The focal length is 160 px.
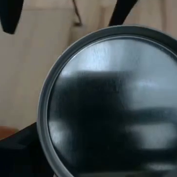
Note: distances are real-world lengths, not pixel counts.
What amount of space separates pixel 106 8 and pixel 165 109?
36.3 cm

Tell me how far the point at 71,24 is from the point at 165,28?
0.190m

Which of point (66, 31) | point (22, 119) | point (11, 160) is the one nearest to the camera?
point (11, 160)

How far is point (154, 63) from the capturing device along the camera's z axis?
65 mm

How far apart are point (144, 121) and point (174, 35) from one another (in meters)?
0.309

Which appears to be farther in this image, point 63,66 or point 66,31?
point 66,31

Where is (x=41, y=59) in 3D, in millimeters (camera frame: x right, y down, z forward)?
(-84, -51, 293)

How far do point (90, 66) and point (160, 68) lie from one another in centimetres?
3.0

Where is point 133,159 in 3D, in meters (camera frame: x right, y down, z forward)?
(0.018, 0.028, 0.060)

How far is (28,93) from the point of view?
27.0cm

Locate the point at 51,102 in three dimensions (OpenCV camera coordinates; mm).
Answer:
(-15, 6, 68)

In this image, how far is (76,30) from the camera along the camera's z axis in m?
0.359

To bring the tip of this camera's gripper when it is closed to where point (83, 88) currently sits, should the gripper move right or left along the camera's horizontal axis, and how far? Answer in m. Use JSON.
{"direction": "left", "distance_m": 0.022}

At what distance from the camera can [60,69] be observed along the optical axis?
0.227ft

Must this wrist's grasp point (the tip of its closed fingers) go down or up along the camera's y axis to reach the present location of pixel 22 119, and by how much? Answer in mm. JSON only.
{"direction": "down", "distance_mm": 27}

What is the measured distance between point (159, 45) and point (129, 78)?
0.063 ft

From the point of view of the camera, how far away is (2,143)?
6.3cm

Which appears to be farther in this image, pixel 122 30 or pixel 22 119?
pixel 22 119

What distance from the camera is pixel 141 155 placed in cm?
6.0

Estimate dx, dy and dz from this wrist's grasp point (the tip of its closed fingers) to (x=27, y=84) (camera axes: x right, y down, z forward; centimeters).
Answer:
(-12.1, -2.7, 17.0)

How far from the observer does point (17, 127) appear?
0.250 meters

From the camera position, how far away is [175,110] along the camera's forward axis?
0.061 m

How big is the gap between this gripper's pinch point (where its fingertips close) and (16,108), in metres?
0.207

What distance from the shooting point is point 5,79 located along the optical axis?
0.292 m

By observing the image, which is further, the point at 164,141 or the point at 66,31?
the point at 66,31

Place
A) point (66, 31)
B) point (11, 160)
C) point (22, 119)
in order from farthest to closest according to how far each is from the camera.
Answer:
1. point (66, 31)
2. point (22, 119)
3. point (11, 160)

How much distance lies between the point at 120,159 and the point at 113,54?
0.042 metres
